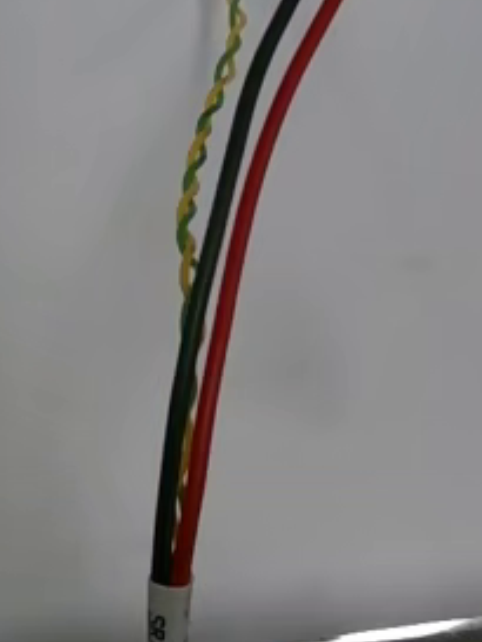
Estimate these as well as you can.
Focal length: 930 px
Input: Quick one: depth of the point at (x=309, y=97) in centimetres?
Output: 17.4 cm
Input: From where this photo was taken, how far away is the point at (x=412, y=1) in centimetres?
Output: 17.0 cm
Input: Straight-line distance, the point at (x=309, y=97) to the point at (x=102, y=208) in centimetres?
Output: 4.4 cm
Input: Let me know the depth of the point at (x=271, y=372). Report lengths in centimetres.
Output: 19.3 cm
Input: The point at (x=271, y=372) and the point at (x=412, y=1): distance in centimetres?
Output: 7.7 cm
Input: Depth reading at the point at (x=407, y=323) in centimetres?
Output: 19.3 cm
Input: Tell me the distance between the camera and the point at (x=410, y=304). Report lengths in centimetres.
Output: 19.1 cm
